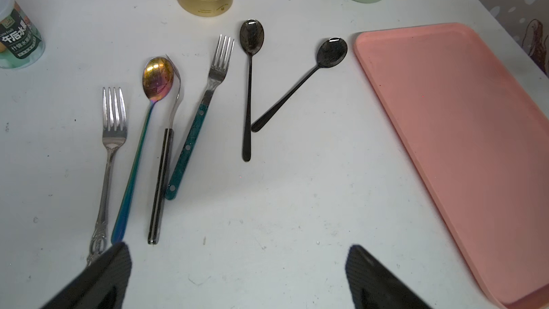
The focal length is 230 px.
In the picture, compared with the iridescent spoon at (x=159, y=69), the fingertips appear lower.
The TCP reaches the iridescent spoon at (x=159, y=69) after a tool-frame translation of 10.4 centimetres left, 1.4 centimetres up and 22.9 centimetres forward.
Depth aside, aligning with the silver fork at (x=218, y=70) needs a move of 3.2 centimetres left and 0.3 centimetres up.
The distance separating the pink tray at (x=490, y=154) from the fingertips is 43.9 centimetres.
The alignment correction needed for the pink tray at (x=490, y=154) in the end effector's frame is 36.8 centimetres right and 10.2 centimetres down.
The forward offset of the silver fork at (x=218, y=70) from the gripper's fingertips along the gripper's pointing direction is 26.3 centimetres.
